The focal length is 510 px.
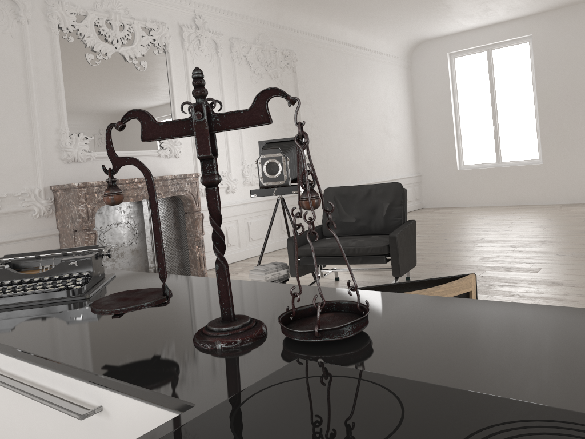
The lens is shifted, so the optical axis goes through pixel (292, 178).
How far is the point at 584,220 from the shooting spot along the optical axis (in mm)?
7602

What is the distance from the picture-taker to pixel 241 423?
57cm

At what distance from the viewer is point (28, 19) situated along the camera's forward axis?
484 centimetres

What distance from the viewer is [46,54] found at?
16.4 ft

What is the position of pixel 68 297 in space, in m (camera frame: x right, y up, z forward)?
(-0.59, -0.31, 1.33)

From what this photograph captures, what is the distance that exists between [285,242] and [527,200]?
5.70 metres

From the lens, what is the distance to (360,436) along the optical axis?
518mm

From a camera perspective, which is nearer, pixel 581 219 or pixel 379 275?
pixel 379 275

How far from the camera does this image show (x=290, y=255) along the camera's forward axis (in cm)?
438

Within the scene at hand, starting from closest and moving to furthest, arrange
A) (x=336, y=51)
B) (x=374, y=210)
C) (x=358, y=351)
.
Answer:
(x=358, y=351)
(x=374, y=210)
(x=336, y=51)

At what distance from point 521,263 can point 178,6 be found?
196 inches

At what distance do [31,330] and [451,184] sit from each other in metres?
11.1

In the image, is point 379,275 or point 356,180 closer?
point 379,275

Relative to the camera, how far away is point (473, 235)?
23.6 ft

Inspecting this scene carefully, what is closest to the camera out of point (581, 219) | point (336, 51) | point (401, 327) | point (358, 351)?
point (358, 351)

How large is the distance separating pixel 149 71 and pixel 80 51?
34.2 inches

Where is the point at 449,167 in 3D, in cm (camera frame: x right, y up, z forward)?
(355, 27, 1140)

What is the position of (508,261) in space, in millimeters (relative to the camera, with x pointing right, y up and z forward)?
(2276, -869, 5329)

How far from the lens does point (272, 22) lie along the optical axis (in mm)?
7793

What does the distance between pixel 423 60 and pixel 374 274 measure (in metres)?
7.62

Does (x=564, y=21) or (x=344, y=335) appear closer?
(x=344, y=335)

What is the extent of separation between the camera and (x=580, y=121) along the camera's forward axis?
385 inches

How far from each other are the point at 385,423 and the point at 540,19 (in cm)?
1123
